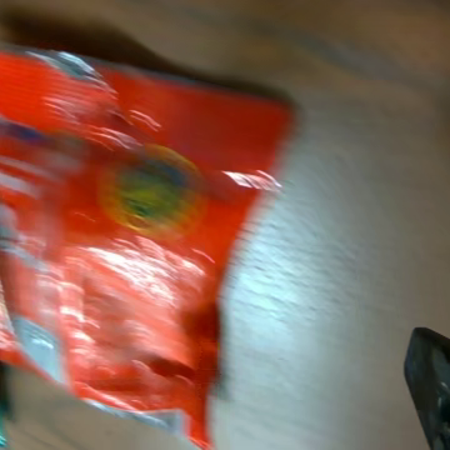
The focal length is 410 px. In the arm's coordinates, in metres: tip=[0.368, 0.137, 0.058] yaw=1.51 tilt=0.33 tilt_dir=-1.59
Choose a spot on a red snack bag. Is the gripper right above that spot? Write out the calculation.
Red snack bag: at (140, 151)
Spot straight below the gripper: (251, 242)
Error right in the image ≈ -0.033 m
Error up in the image ≈ 0.037 m
Image right, in the arm's axes = (cos(yaw), sin(yaw)) = (cos(1.51), sin(1.51)) = (0.061, 0.998)
Image up, in the arm's axes = (-sin(yaw), cos(yaw)) = (-0.998, 0.061)
Move = error right × image right + error up × image up = -0.033 × (0.061, 0.998) + 0.037 × (-0.998, 0.061) = (-0.039, -0.031) m
Target = tip + move = (0.368, 0.137) + (-0.039, -0.031) = (0.329, 0.106) m
Length of the move = √((-0.039)² + (-0.031)²) = 0.050 m
Lined up (within 0.02 m)? 0.050 ≥ 0.02, so no
